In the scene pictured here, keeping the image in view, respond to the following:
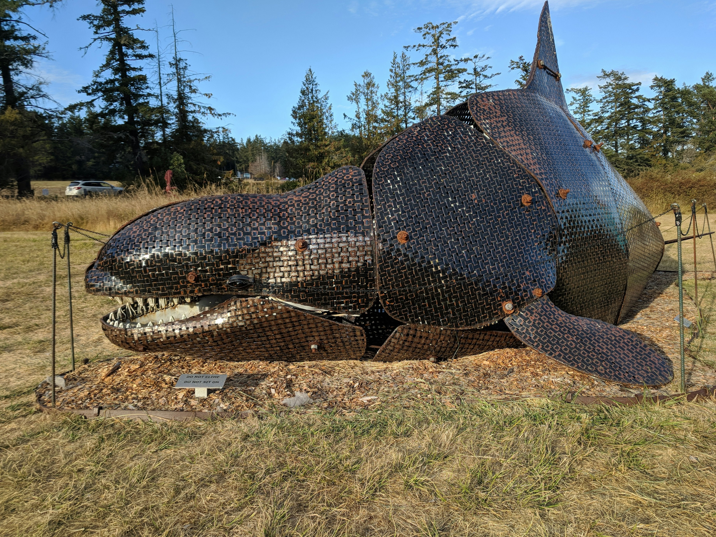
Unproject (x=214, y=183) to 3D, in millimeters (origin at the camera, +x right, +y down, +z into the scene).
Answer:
(-6586, -3901, 22374)

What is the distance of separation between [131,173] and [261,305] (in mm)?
30480

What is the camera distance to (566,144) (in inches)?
205

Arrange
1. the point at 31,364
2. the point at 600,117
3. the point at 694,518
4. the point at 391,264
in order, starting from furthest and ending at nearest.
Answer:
the point at 600,117 > the point at 31,364 > the point at 391,264 > the point at 694,518

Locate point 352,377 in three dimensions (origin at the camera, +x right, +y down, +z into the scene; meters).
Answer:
(-0.05, 0.95, 4.21)

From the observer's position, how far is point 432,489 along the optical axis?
277 centimetres

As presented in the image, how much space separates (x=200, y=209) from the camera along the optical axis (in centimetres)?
400

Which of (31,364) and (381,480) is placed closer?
(381,480)

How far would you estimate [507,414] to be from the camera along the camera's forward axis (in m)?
3.56

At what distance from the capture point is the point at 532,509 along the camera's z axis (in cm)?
259

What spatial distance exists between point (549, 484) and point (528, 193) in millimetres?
2580

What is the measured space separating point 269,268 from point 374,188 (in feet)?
3.68

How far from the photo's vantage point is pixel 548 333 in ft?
13.1

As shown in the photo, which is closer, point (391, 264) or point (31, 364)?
point (391, 264)

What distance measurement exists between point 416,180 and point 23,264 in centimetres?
923

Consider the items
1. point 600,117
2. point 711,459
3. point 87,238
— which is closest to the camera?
point 711,459

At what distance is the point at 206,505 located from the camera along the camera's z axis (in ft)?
8.58

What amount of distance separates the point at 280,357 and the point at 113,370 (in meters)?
1.49

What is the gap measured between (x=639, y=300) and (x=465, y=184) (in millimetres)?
4420

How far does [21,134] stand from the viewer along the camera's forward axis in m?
26.0

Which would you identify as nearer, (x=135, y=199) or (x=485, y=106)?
(x=485, y=106)

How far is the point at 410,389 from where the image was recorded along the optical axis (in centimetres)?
400

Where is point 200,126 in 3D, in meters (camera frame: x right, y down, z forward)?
(-10.82, -9.71, 33.35)
